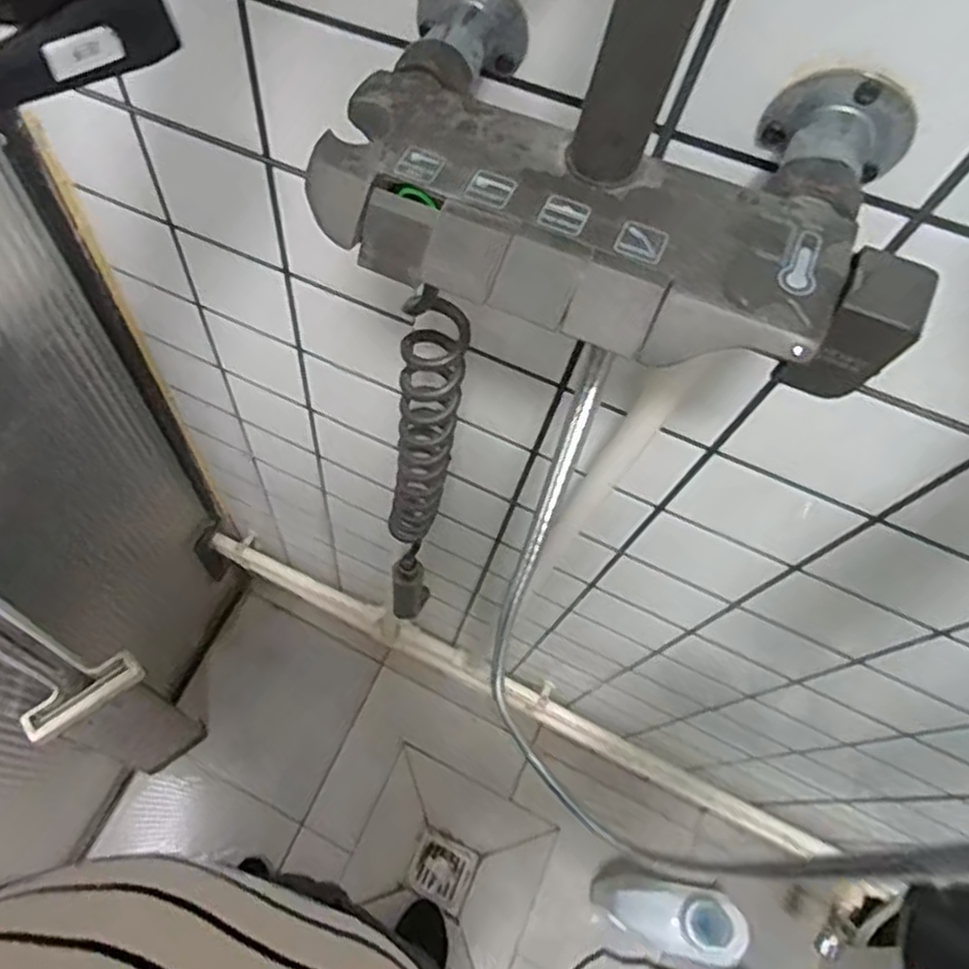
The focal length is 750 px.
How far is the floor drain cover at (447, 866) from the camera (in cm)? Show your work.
Opposite edges: (454, 838), (429, 900)
Actual size: about 11.1 cm
Size in pixels = sqrt((454 - 429)^2 + (900 - 838)^2) = 67 px
Depth = focal length * actual size / size in pixels = 750 * 11.1 / 67 = 124.3 cm
